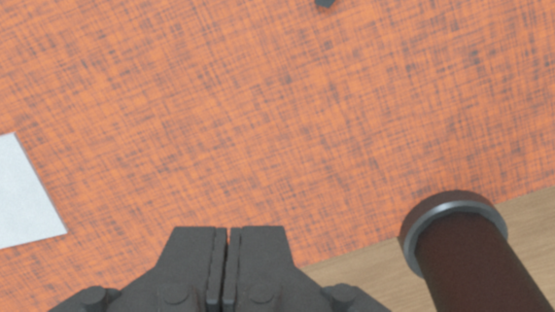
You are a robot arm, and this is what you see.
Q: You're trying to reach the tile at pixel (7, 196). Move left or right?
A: I'm going with left.
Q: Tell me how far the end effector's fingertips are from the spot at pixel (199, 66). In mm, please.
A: approx 270 mm
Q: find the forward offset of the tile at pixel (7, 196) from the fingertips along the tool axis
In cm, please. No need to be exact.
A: 25 cm more.
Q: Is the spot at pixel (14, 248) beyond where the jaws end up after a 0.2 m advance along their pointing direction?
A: yes
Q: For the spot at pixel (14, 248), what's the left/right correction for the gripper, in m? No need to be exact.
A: Estimate: 0.22 m to the left.
